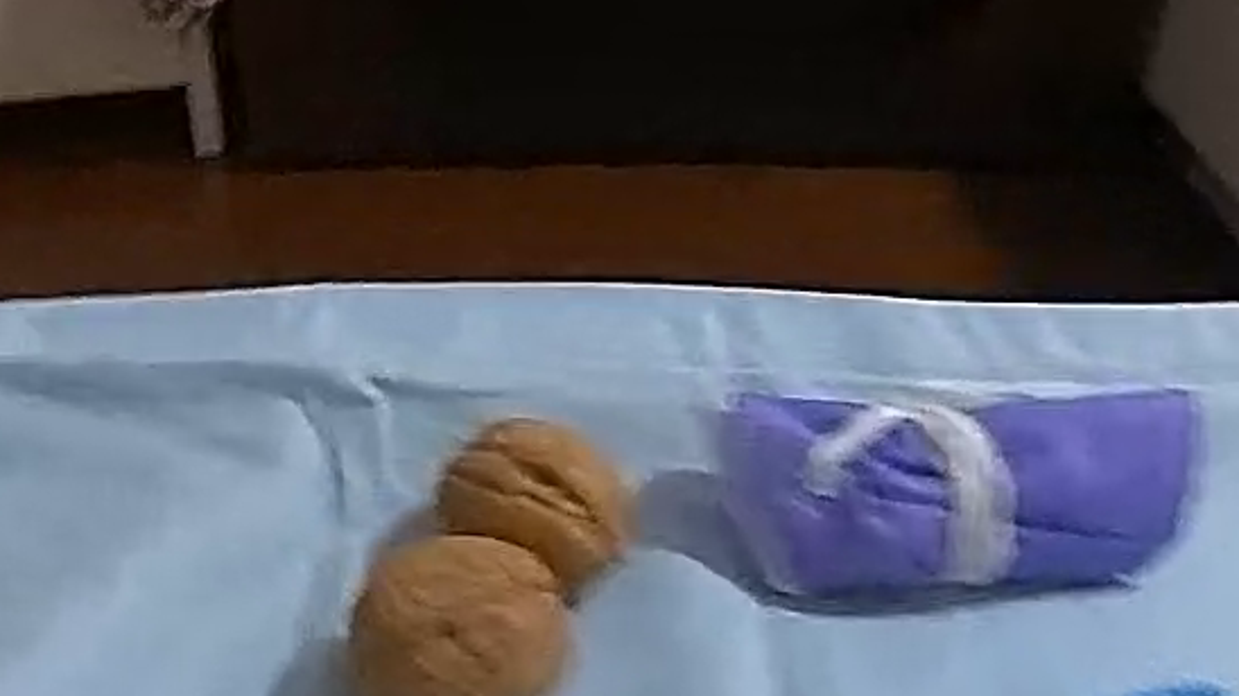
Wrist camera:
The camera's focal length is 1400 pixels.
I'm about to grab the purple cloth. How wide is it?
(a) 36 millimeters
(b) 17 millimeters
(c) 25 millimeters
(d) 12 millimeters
a
